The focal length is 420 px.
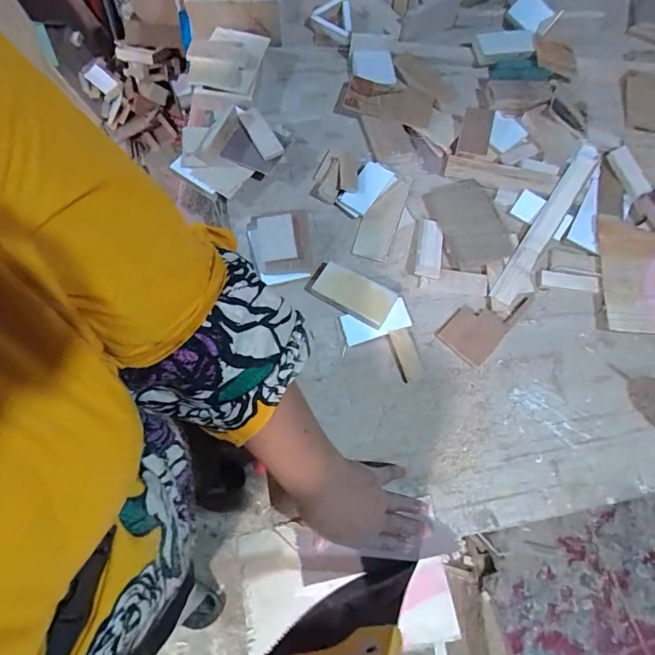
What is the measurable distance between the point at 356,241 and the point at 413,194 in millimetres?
120

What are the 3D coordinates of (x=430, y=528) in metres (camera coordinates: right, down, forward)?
(0.114, 0.221, 0.467)

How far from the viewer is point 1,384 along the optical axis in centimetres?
15.4

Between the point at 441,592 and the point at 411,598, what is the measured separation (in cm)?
3.4

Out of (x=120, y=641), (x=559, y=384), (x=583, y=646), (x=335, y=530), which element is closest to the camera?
(x=120, y=641)

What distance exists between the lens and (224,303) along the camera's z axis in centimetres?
27.1

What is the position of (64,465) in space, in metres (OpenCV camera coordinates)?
(-0.114, 0.060, 0.184)

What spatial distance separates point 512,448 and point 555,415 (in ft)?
0.235

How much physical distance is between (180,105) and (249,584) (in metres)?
1.422

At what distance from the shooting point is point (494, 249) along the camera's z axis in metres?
0.579

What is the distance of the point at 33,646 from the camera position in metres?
0.191

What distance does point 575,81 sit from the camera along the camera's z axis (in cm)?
70.4

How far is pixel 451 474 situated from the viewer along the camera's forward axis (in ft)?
1.633

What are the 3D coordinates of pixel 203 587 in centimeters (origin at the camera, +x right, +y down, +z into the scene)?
(-30.4, 63.7, 104.0)

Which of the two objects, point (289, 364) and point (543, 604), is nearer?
point (289, 364)

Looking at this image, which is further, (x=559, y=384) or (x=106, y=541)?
(x=559, y=384)

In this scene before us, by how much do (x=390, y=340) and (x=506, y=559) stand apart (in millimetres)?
761

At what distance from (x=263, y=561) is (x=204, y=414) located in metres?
0.243

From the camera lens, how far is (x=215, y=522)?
112.7 cm

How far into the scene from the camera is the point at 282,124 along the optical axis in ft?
2.092

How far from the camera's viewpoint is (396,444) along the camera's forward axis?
50.8cm

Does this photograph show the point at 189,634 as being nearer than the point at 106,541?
No

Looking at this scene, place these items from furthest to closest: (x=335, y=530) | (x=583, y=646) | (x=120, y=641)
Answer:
(x=583, y=646)
(x=335, y=530)
(x=120, y=641)
